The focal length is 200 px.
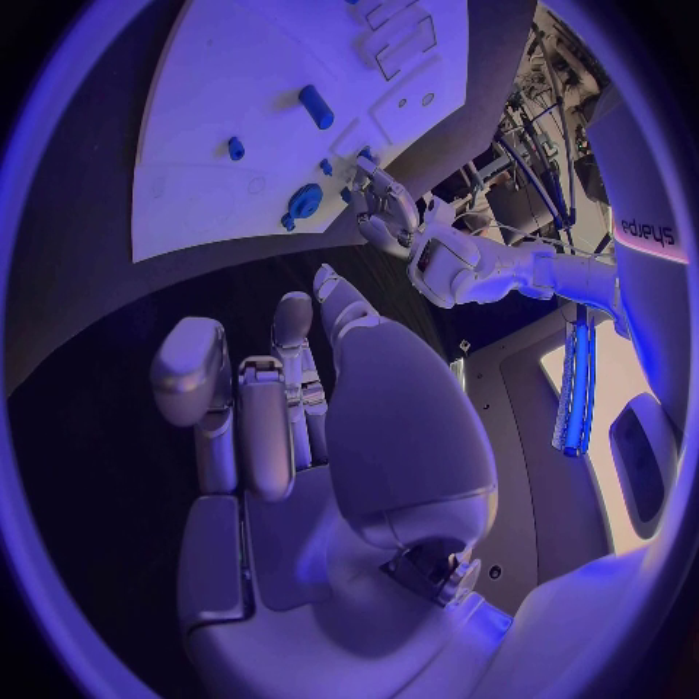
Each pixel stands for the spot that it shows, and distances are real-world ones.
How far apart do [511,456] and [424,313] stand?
1724 millimetres

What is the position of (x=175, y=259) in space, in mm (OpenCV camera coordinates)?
(-218, -92, 187)

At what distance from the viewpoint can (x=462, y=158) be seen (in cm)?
43.6

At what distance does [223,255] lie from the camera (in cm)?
26.3

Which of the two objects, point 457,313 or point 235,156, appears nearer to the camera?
point 235,156

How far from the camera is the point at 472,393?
195.8cm

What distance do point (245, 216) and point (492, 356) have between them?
289.6cm

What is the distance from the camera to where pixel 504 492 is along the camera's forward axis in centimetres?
103.0

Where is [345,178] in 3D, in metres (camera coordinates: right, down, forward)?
(0.002, -0.233, 0.288)

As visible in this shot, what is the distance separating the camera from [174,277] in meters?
0.210

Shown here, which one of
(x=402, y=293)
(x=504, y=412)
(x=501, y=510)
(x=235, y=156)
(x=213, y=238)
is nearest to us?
(x=235, y=156)

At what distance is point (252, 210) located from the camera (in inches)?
8.80

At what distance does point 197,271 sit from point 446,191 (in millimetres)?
1953

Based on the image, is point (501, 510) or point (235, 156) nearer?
point (235, 156)

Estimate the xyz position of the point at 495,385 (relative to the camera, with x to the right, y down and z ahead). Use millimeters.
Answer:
(1722, 334, 1827)

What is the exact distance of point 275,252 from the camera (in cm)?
38.4

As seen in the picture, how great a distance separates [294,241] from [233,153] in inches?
11.39

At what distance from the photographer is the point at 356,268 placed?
1567 mm

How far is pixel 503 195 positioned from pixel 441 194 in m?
0.588

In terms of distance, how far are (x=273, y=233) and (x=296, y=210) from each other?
6.4cm

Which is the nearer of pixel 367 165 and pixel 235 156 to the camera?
pixel 235 156

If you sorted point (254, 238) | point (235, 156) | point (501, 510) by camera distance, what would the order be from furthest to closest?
1. point (501, 510)
2. point (254, 238)
3. point (235, 156)

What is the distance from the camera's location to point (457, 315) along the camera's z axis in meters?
2.414
